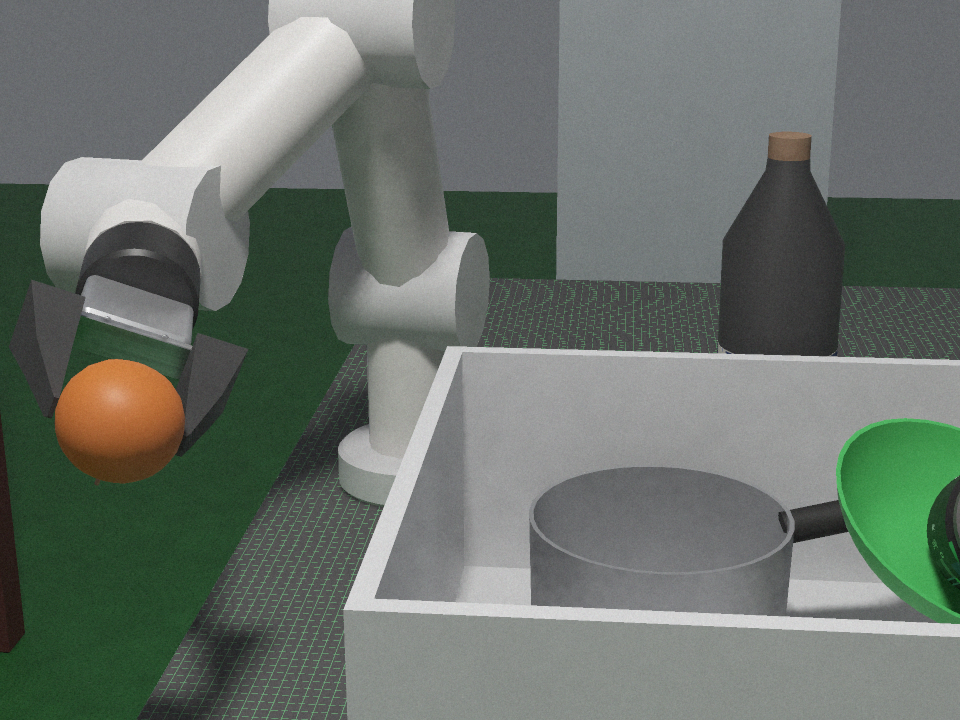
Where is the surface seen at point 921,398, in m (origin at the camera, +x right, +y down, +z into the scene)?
(0.305, 0.027, 1.031)

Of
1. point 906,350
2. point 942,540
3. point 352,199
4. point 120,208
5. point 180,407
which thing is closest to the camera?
point 180,407

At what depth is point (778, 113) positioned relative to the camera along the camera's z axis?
287.2 cm

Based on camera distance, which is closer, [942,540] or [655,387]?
[942,540]

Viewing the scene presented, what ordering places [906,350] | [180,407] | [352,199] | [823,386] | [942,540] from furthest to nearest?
1. [906,350]
2. [352,199]
3. [823,386]
4. [942,540]
5. [180,407]

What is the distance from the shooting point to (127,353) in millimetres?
859

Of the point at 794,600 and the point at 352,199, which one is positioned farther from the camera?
the point at 352,199

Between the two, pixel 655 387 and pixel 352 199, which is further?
pixel 352 199

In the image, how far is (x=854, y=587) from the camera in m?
1.071

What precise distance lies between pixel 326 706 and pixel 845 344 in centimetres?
88.4

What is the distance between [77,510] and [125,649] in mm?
559

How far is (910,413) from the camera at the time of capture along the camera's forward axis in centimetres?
103.5

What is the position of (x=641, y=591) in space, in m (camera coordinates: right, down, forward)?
(0.096, 0.138, 0.888)

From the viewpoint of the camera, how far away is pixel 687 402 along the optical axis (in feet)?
3.442

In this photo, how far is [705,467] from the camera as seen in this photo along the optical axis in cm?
106.3

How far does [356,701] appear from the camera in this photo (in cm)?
70.3

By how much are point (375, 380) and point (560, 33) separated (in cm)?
178.5

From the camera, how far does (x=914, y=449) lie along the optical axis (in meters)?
0.956

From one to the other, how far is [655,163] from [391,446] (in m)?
1.810

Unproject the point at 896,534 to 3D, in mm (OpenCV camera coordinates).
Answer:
(258, 108, 925)

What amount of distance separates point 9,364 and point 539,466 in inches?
109.35

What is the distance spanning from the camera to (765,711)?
68.4cm

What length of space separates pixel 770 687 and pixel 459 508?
41.3 cm
